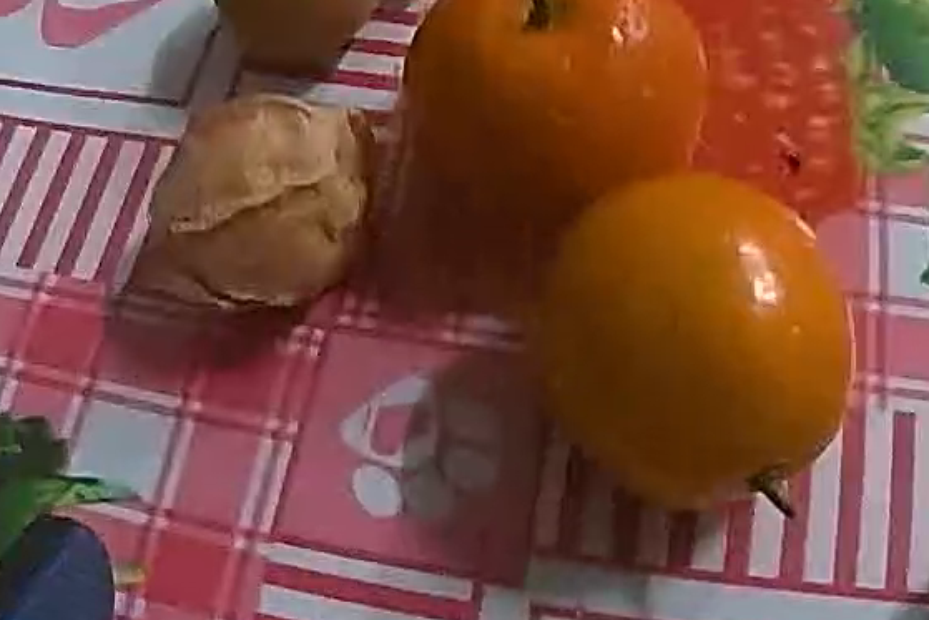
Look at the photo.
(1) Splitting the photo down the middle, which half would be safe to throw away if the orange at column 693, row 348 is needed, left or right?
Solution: left
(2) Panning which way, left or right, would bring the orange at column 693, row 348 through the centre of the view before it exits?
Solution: right
